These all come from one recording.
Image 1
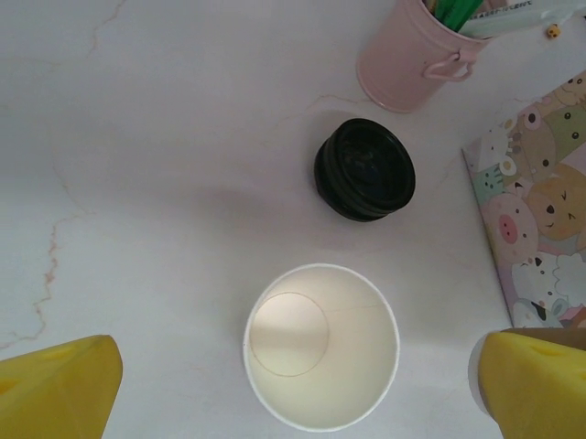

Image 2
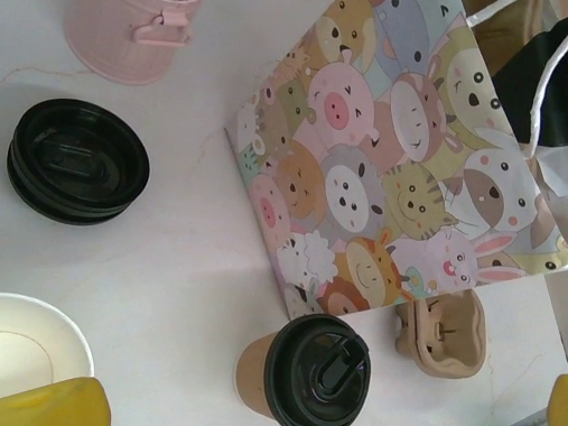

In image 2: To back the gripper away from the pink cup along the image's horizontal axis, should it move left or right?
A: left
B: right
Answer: B
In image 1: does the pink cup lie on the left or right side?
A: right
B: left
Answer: A
